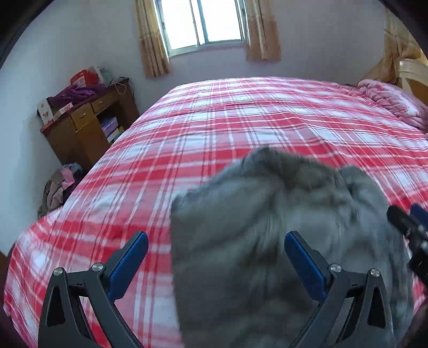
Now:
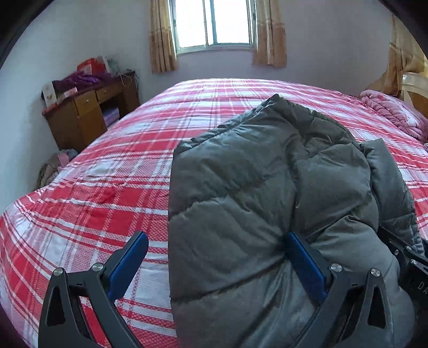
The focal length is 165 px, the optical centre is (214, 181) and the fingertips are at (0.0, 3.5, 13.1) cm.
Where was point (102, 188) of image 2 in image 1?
[109, 226]
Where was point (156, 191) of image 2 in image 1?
[159, 229]
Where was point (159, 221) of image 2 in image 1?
[165, 258]
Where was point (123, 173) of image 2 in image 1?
[126, 207]
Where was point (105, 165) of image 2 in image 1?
[108, 198]
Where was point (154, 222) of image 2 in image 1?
[160, 260]
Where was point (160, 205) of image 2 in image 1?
[164, 241]
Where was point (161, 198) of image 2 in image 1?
[164, 236]
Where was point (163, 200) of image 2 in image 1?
[165, 238]
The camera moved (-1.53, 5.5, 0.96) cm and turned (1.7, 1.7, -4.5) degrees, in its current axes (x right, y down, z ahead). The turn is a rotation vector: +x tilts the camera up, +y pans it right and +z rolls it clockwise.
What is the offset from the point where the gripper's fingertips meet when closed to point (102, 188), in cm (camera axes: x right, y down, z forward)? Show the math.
Same point in image 1: (109, 226)
Lens distortion: too large to triangulate
Depth by eye ≈ 22.0 cm
Right of the camera ≈ -17.9 cm
Down from the camera ≈ 1.2 cm
Offset = (right, down, depth) - fingertips = (-17.9, 1.2, 22.0) - (0.0, 3.5, 13.1) = (-17.9, -2.3, 8.9) cm
Would closing now pinch that exact spot? no
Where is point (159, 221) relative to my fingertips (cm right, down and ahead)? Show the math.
Same point in image 1: (165, 258)
Lens distortion: too large to triangulate
Depth by eye ≈ 17.2 cm
Right of the camera ≈ -6.1 cm
Down from the camera ≈ 4.4 cm
Offset = (right, down, depth) - fingertips = (-6.1, 4.4, 17.2) - (0.0, 3.5, 13.1) = (-6.1, 0.9, 4.1) cm
Would closing now pinch that exact spot? no
